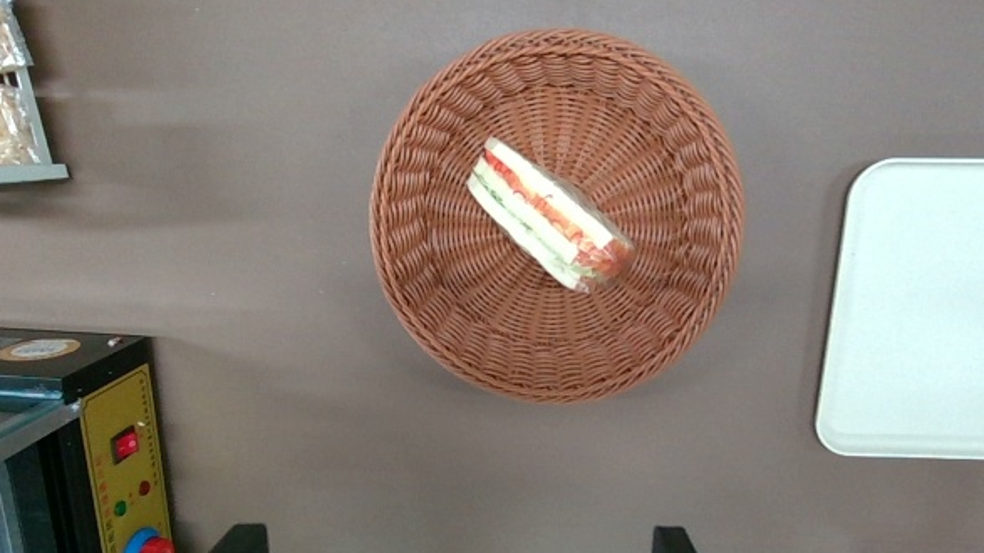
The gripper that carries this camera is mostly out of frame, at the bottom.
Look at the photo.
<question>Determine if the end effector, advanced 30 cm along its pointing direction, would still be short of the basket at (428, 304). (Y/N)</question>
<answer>Y</answer>
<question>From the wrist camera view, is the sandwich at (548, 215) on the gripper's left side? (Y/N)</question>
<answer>N</answer>
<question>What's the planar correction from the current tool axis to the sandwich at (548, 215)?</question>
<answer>right: 3.9 cm, then up: 8.1 cm</answer>
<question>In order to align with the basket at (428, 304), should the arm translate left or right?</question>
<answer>left</answer>
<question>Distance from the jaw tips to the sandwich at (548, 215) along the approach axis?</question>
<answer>32.3 cm</answer>
